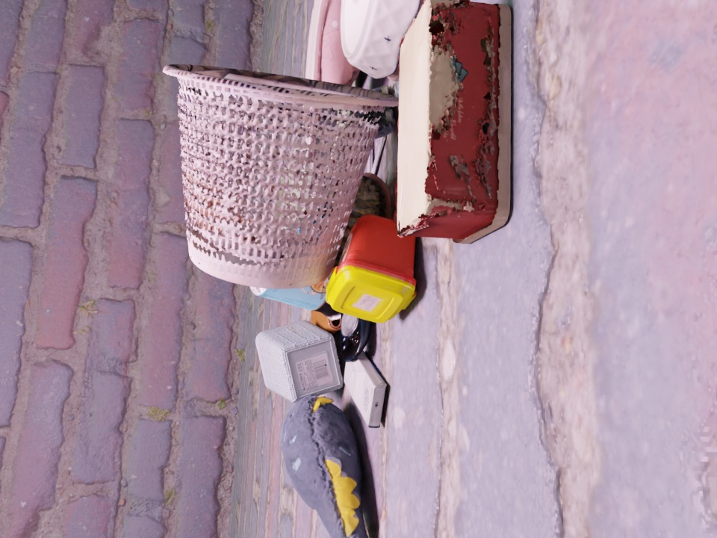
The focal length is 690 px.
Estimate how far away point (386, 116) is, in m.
0.77
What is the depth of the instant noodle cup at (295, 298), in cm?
89.6
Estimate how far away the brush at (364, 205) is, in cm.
76.6
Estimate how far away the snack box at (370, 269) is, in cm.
67.1
